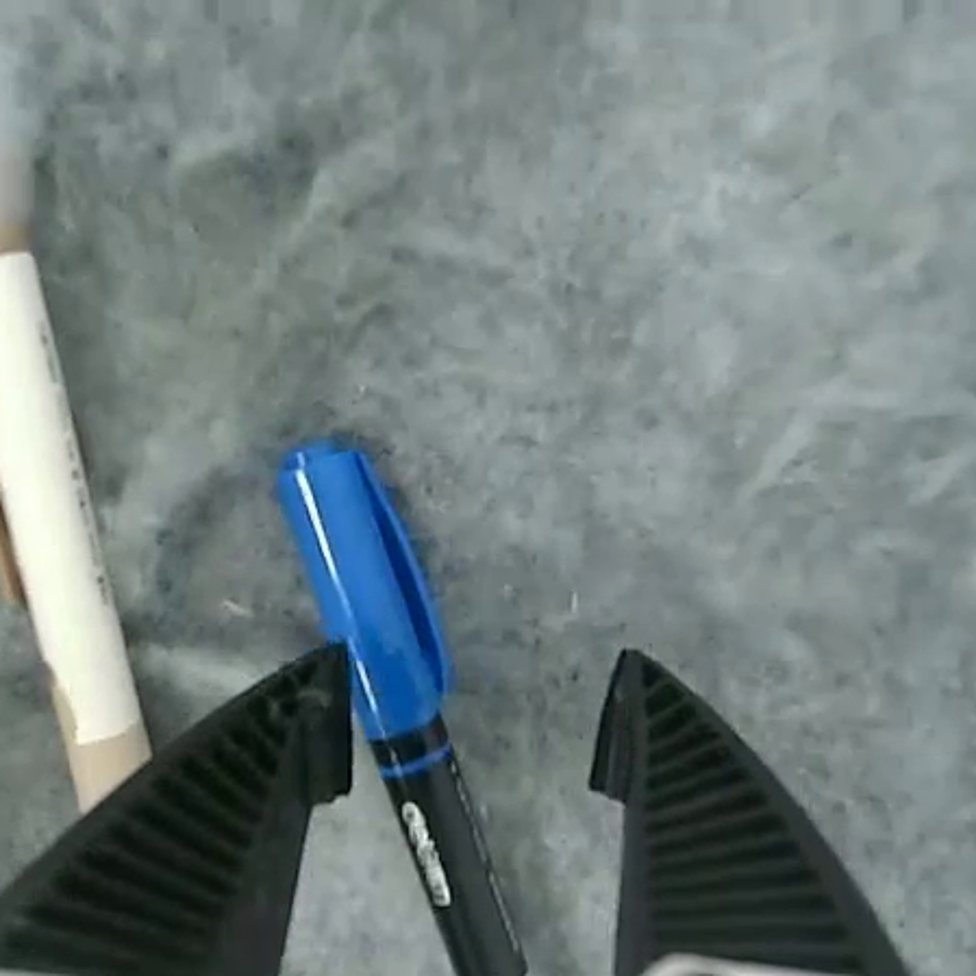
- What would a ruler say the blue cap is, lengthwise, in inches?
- approx. 1.6 inches
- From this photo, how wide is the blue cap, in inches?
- approx. 0.6 inches
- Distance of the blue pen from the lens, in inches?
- approx. 5.2 inches
